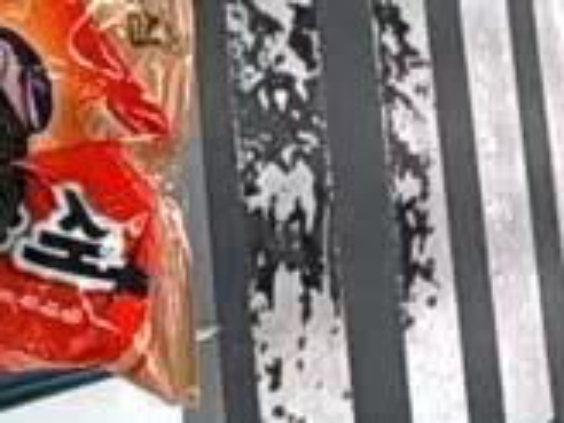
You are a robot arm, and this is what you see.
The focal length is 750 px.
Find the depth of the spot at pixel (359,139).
7.4 ft

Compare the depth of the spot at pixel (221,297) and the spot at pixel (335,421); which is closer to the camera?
the spot at pixel (221,297)

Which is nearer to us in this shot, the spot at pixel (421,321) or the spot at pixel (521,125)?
the spot at pixel (421,321)

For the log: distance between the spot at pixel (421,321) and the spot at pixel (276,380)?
2.6 ft

